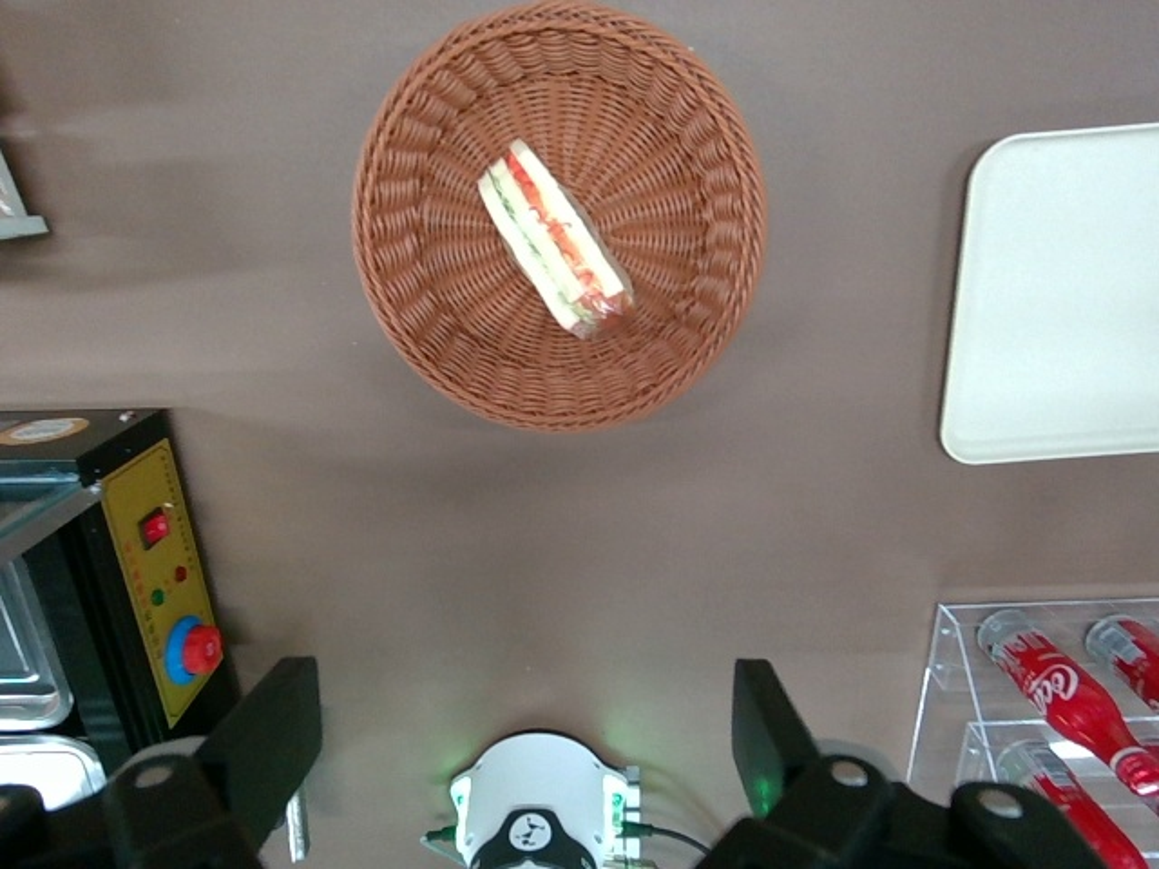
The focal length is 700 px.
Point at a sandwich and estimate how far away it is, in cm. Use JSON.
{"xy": [553, 238], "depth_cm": 46.0}
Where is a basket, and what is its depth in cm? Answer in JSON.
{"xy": [417, 272], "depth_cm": 54.2}
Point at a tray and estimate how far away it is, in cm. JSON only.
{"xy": [1067, 290], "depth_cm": 56.1}
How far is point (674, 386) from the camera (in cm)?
53.5
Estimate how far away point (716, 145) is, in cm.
48.3
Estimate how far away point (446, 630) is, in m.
0.686
